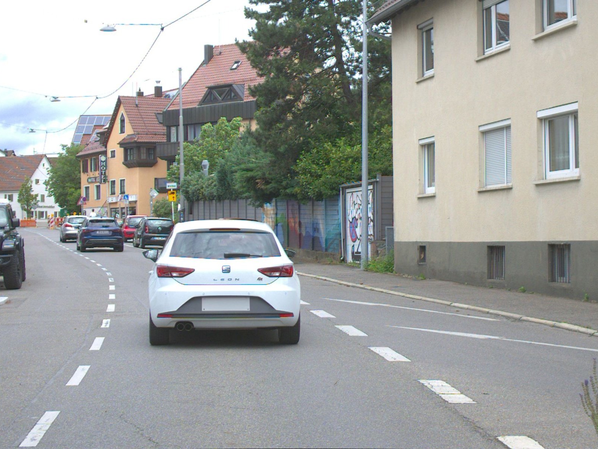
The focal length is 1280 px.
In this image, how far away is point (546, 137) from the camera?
25.1 metres

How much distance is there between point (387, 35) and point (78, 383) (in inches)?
1185

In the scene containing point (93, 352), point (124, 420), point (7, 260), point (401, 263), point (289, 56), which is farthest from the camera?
point (289, 56)

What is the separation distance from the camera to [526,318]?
20.4 meters

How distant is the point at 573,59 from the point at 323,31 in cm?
1654

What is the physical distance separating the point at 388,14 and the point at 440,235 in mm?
10887

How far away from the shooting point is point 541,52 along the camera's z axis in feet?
82.9

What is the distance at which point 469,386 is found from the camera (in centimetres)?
1147

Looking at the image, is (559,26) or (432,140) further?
(432,140)

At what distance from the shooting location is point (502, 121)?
2734 cm

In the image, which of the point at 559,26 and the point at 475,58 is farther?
the point at 475,58

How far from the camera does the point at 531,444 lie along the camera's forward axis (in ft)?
27.8

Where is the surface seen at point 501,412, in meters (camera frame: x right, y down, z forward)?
(1.57, 1.45, 9.97)

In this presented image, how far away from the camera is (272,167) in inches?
1724

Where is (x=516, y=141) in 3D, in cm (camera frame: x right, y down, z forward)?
(455, -172, 2686)

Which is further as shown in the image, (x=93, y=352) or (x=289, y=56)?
(x=289, y=56)

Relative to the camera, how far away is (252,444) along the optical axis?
28.0 ft

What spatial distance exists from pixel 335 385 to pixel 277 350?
3.08 m

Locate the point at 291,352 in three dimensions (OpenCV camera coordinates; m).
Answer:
(-0.08, 1.40, 14.15)

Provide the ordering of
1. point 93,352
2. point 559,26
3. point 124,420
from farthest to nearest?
point 559,26 > point 93,352 > point 124,420

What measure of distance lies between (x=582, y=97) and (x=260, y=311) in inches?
465

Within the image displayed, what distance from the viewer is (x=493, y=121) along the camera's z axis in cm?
2781

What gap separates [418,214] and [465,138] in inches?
150
